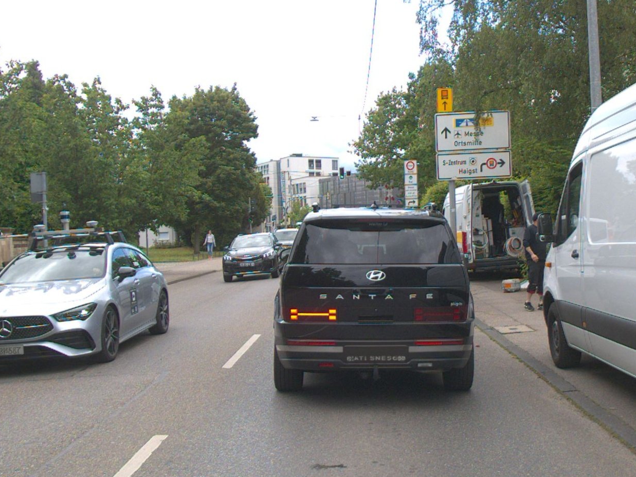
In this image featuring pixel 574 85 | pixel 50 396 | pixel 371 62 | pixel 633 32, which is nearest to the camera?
pixel 50 396

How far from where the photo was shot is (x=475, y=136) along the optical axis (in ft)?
72.1

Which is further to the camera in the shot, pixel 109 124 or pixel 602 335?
pixel 109 124

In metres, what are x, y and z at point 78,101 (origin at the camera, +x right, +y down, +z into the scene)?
(-8.68, -4.77, 30.81)

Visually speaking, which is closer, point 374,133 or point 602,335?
point 602,335

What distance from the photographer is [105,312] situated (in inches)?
403

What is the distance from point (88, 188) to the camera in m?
31.7

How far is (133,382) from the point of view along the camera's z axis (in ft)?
28.6

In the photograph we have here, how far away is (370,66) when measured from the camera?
24916mm

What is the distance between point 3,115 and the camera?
21.7 meters

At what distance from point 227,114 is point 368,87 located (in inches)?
1238

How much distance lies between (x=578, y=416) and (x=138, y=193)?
27263mm

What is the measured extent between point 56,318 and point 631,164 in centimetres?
686

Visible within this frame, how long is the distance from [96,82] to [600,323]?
27288 mm

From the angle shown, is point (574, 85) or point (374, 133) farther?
point (374, 133)

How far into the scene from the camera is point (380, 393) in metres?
7.59

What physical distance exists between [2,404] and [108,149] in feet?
91.6

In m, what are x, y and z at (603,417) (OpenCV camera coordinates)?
(2.33, 1.40, 6.65)

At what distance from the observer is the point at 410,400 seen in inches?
293

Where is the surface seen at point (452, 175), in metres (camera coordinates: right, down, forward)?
(3.61, -1.63, 22.14)

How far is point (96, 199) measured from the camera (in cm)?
3221

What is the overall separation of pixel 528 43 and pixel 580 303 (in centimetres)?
1245

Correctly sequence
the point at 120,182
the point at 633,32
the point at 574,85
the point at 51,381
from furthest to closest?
the point at 120,182 > the point at 574,85 > the point at 633,32 > the point at 51,381
